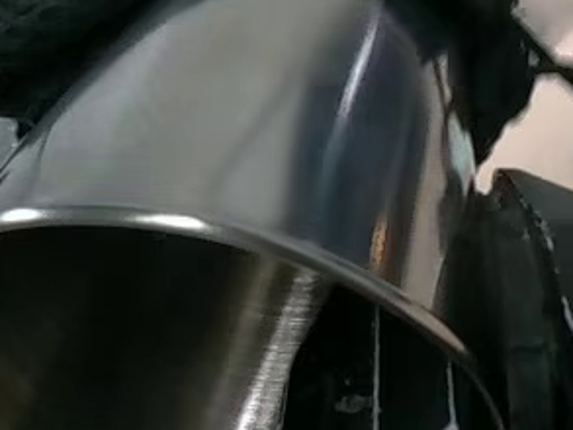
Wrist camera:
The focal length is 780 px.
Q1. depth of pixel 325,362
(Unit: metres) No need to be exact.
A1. I'd say 0.07 metres.

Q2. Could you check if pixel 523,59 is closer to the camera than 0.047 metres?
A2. no

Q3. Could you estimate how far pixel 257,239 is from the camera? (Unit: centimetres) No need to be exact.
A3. The camera is 6 centimetres from pixel 257,239.

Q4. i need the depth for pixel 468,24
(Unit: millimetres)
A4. Pixel 468,24 sits about 98 millimetres away.

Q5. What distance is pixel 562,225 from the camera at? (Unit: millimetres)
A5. Its depth is about 72 millimetres.

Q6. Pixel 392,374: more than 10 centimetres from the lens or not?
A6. no

